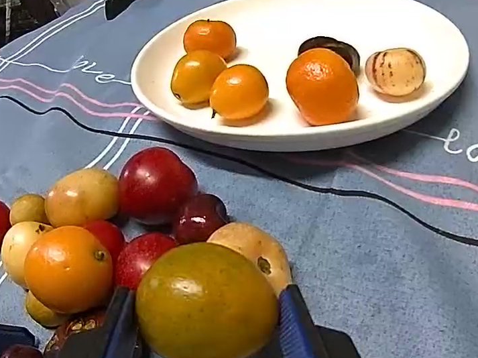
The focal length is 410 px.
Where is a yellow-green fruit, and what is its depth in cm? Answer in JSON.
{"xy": [206, 306], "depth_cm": 10.7}
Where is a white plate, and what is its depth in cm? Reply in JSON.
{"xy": [273, 22], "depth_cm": 37.0}
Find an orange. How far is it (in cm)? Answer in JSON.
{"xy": [322, 86], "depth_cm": 21.9}
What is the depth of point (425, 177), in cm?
20.2
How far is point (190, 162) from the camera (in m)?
0.260
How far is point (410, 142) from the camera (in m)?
0.225
